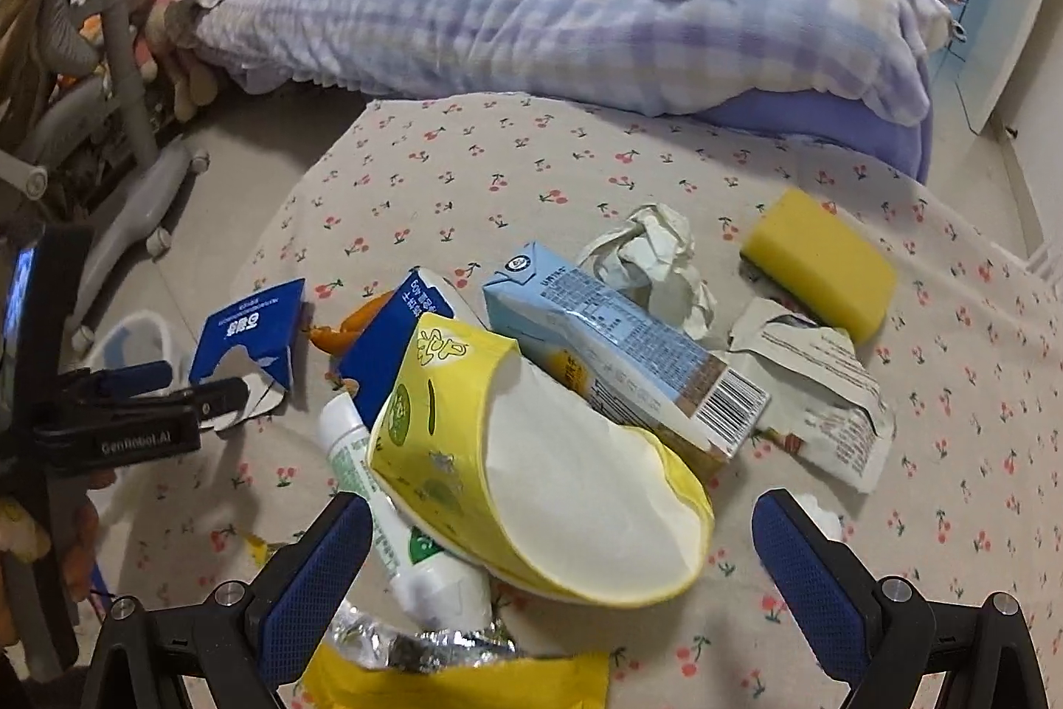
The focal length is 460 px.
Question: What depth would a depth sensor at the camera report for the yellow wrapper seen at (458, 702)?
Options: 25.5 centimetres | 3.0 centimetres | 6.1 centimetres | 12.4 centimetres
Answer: 12.4 centimetres

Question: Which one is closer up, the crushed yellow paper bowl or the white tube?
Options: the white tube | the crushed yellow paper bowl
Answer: the crushed yellow paper bowl

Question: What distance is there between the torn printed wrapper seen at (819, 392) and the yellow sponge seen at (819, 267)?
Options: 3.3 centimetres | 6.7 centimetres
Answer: 6.7 centimetres

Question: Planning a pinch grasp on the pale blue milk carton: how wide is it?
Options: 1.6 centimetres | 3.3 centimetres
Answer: 3.3 centimetres

